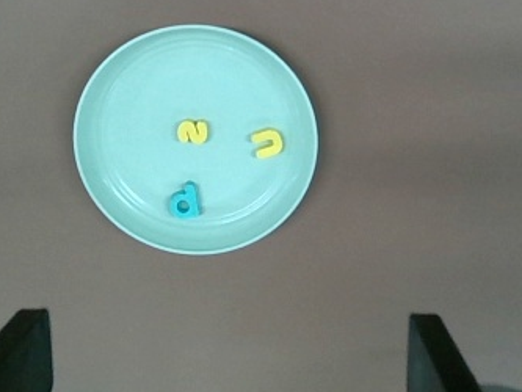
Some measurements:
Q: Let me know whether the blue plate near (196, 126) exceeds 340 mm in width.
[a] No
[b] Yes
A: [a]
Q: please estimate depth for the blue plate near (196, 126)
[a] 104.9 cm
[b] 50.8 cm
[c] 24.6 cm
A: [b]
